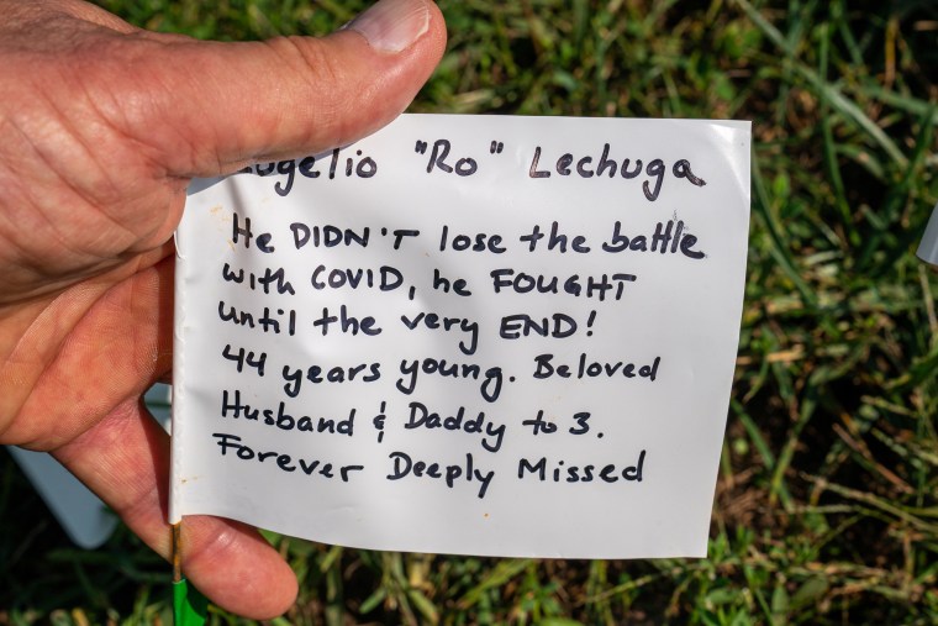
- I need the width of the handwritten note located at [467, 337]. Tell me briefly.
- Around 12.5 centimetres across.
